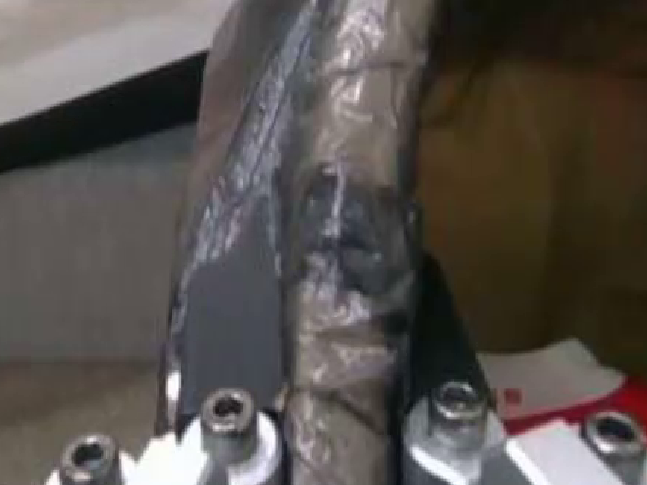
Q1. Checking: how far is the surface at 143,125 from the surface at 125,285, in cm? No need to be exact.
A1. roughly 11 cm

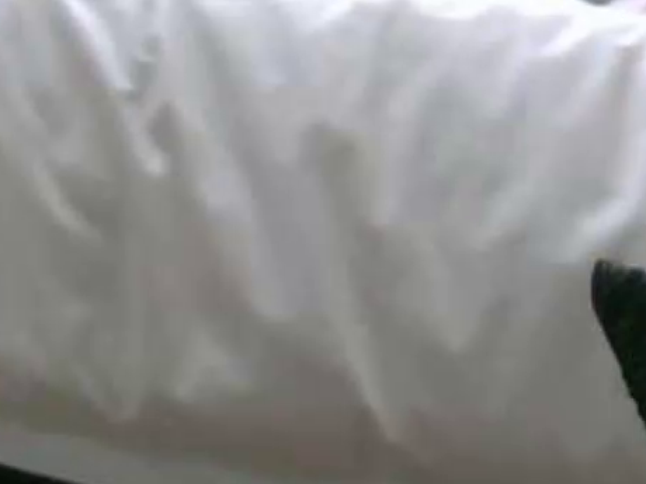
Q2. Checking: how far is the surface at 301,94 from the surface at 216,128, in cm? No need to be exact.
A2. roughly 6 cm

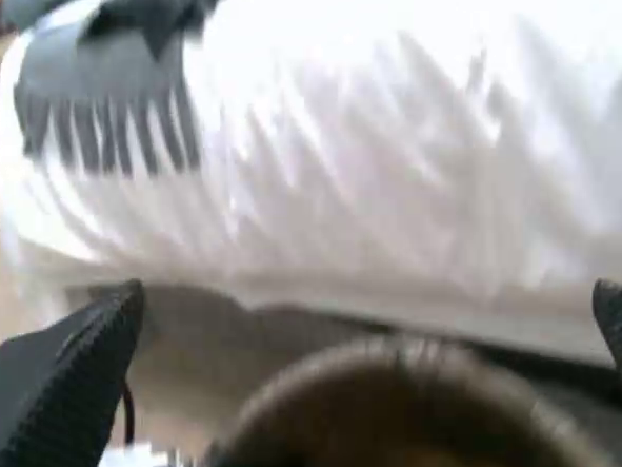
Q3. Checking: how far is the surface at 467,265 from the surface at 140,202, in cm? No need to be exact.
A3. roughly 52 cm

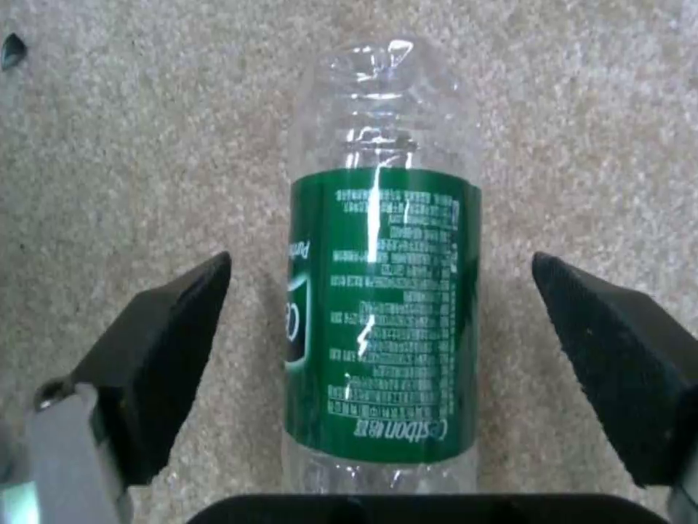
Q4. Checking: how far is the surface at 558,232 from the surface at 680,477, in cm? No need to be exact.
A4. roughly 10 cm

